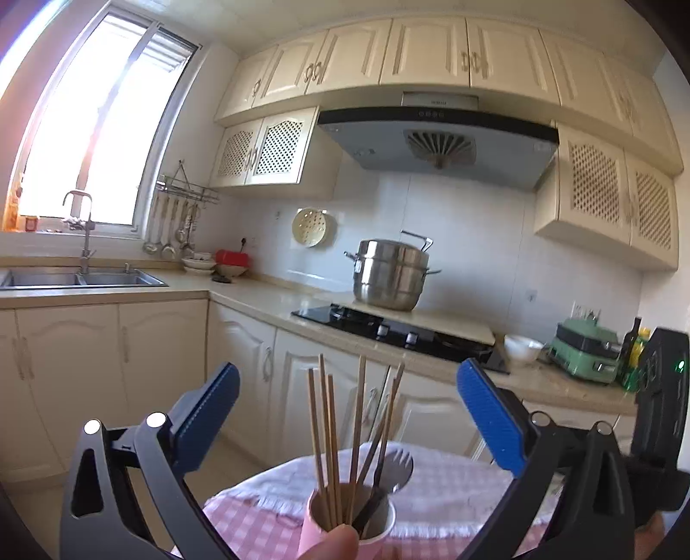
### Which sits in front relative to the camera, the pink checked tablecloth at (440, 490) or the metal spork at (395, 467)?
metal spork

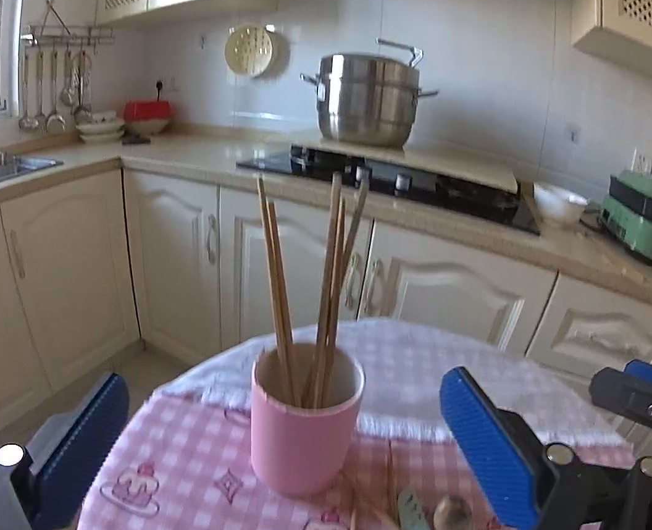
### Which sits in front relative to the camera, the point at (367, 365) or the cup at (307, 424)?
cup at (307, 424)

